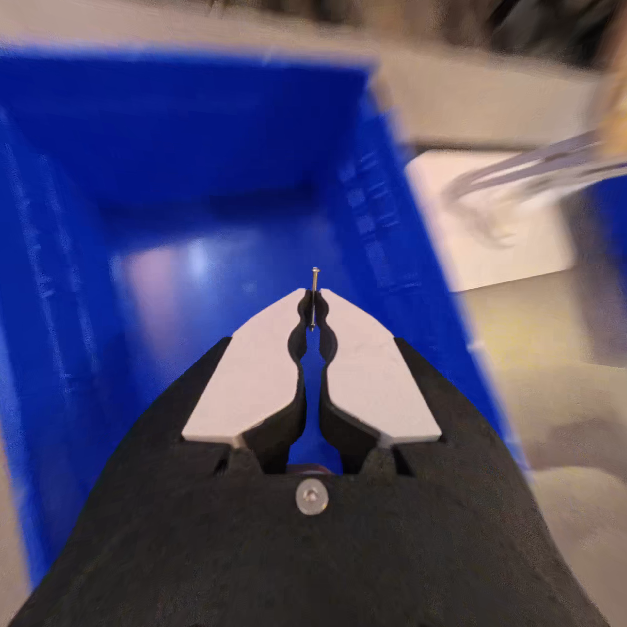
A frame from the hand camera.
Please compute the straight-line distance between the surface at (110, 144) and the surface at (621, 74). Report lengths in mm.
259 millimetres
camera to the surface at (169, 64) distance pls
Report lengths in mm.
135 millimetres
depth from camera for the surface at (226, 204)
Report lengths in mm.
233 millimetres
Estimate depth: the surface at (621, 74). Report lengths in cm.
11.2 centimetres
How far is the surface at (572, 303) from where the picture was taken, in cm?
35.3 centimetres
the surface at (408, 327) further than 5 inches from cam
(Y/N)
Y
